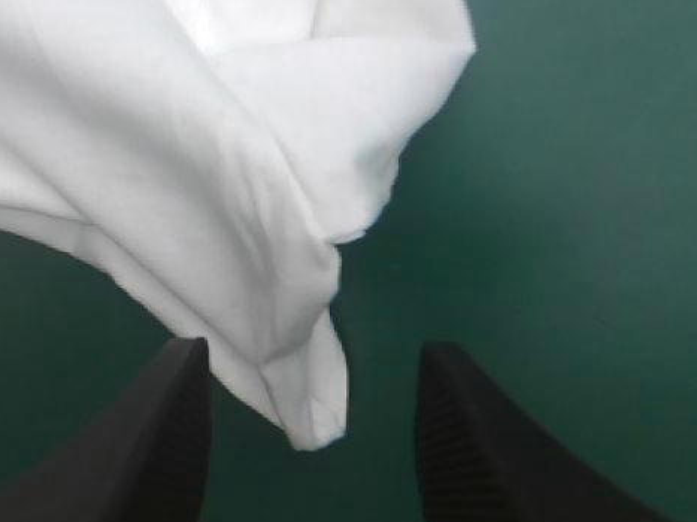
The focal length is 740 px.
Query: Estimate the distance from the camera to the T-shirt at <129, 100>. Measure in inches.
Result: Approx. 6.5 inches
Query: Tell me the horizontal and vertical moves to align the end effector with the T-shirt at <129, 100>. Measure in inches.
Result: Left: 1.6 inches, up: 1.4 inches
